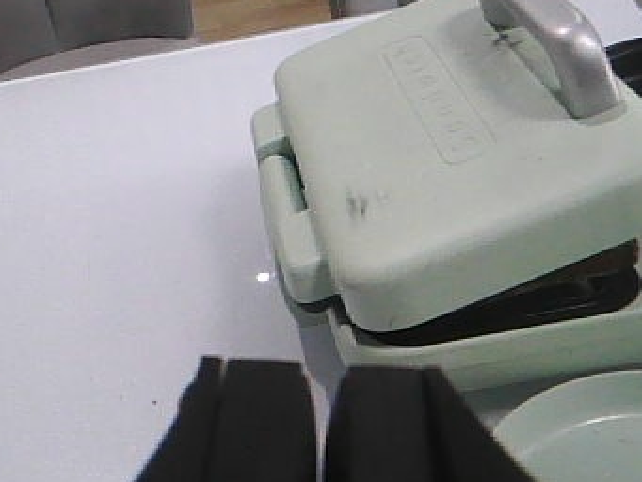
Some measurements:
Input: What depth would a depth sensor at the camera report for point column 424, row 70?
Output: 50.8 cm
Input: What depth would a depth sensor at the camera report for point column 573, row 358?
Output: 43.5 cm
Input: What depth would a depth sensor at the camera report for point column 55, row 34?
Output: 167.9 cm
